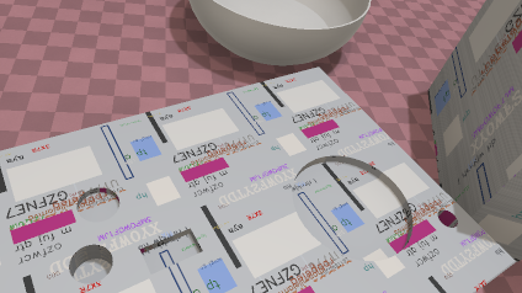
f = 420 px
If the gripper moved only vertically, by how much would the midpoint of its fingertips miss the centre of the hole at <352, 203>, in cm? 7.6
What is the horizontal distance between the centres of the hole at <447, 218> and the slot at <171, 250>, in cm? 11.1
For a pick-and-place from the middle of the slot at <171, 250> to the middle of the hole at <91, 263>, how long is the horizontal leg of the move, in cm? 2.6
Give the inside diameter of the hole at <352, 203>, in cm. 4.9
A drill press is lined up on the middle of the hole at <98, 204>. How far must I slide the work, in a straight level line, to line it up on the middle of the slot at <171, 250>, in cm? 3.1
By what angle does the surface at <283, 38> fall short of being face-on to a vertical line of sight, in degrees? 85
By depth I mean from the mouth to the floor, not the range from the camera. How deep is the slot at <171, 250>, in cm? 0.4
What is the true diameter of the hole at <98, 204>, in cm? 1.4
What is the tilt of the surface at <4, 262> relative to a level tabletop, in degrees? 0
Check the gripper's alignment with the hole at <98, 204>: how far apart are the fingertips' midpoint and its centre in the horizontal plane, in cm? 6.6
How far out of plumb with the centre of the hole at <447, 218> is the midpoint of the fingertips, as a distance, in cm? 10.5
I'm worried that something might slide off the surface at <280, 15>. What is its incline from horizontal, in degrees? 0
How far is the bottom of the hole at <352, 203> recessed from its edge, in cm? 0.4
